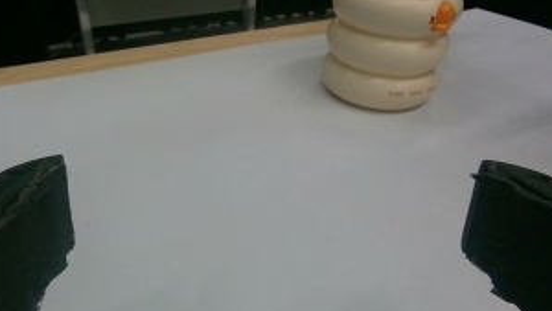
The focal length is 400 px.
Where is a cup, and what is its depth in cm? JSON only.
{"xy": [396, 6], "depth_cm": 29.8}
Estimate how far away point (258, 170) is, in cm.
27.8
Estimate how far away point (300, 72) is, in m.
0.41
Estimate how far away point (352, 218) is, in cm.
24.2
